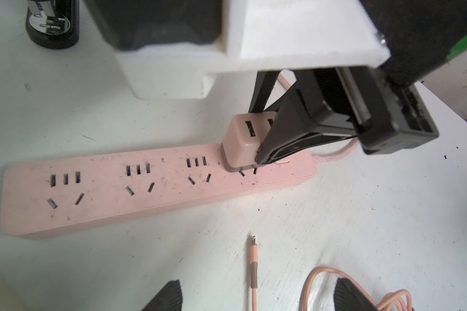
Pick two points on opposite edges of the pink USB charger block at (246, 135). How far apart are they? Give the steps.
True size ≈ 4.1 cm
Edge pixels: (235, 168), (254, 113)
Size in the image = √((254 − 235)² + (168 − 113)²) = 58 px
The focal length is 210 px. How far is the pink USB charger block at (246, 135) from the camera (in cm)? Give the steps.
Depth = focal length × true size / size in the image = 210 × 4.1 / 58 = 14.8 cm
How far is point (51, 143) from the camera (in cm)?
16.8
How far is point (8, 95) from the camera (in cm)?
17.1
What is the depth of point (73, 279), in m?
0.143
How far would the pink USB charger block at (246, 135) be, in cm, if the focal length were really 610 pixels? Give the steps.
Depth = focal length × true size / size in the image = 610 × 4.1 / 58 = 43.1 cm
